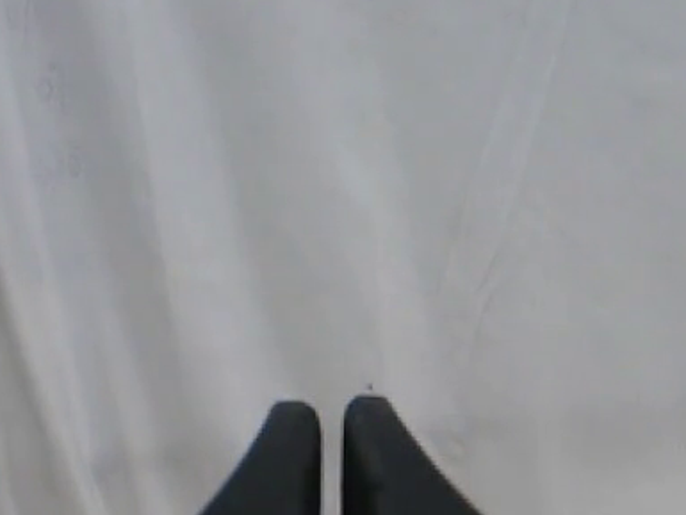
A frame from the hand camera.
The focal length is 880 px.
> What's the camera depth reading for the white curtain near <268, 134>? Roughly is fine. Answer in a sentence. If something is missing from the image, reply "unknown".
Along the camera's viewing axis, the white curtain near <268, 134> is 695 mm out.
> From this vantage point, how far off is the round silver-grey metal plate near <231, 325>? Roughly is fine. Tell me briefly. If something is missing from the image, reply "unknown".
unknown
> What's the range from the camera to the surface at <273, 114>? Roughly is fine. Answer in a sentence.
The distance between the camera and the surface at <273, 114> comes out to 691 mm.
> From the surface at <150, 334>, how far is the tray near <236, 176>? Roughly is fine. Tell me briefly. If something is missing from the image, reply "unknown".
unknown
